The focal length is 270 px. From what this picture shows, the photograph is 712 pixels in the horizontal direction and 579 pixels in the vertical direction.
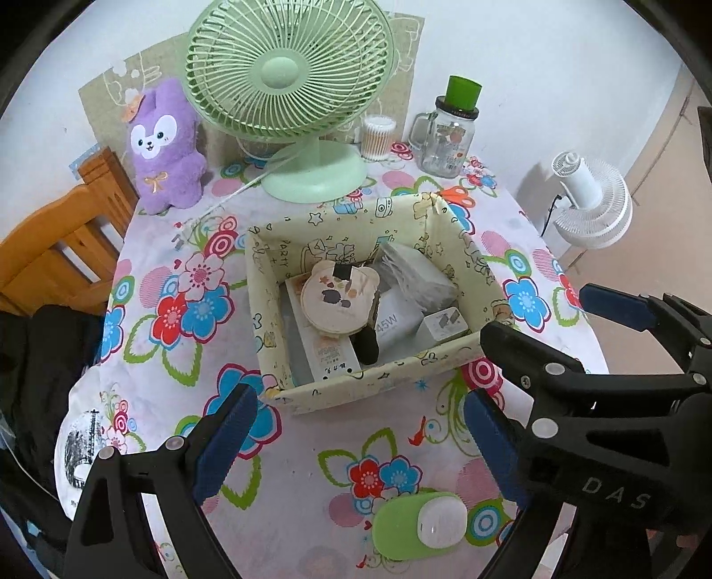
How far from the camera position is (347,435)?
24.6 cm

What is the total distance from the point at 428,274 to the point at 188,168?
39.1 centimetres

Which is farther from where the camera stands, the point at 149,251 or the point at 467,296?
the point at 149,251

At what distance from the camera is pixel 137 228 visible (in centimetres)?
35.2

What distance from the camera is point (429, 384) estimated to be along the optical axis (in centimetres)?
27.4

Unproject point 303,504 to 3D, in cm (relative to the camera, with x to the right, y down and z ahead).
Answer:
(-5.3, 18.5, 21.0)

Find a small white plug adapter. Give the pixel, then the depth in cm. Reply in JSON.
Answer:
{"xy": [445, 323], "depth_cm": 24.8}

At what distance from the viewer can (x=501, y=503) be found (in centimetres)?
21.3

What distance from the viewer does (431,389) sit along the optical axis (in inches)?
10.70

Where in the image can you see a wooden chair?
(54, 250)

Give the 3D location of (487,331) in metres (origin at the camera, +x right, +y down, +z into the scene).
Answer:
(0.057, 0.009, 0.112)

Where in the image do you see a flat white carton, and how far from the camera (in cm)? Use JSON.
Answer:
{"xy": [325, 356], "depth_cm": 25.0}

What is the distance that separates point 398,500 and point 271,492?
0.401 feet

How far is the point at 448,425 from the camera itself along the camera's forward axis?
0.255 meters

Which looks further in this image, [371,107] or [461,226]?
[371,107]

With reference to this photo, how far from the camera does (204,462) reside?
6.6 centimetres

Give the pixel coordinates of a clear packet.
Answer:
(414, 272)

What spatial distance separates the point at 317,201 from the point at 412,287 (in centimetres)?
22.5

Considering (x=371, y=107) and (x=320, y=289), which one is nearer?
(x=320, y=289)

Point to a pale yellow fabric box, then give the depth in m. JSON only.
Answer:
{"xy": [267, 285], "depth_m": 0.227}

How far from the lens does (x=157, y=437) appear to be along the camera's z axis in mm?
219

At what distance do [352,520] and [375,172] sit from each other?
19.48 inches
